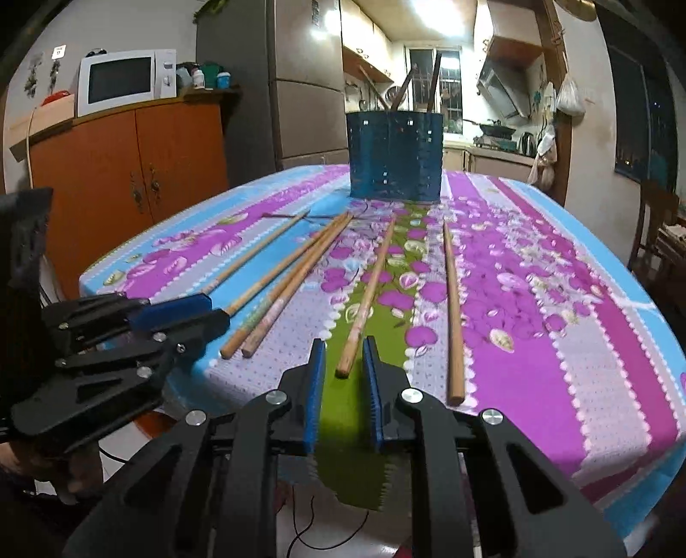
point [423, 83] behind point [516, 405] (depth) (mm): 2616
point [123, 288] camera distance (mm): 210
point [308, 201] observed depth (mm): 405
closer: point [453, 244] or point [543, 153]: point [453, 244]
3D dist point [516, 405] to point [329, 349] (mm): 102
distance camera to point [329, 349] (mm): 139
